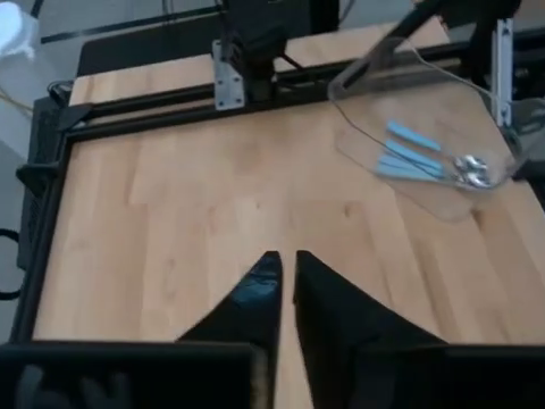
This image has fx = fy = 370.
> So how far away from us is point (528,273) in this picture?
Close to 475 millimetres.
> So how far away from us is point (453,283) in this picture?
Close to 477 millimetres.
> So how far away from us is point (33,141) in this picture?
Close to 680 millimetres.
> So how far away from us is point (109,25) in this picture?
Close to 2323 millimetres.
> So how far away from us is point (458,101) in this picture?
Close to 626 millimetres.
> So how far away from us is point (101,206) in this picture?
Close to 593 millimetres.
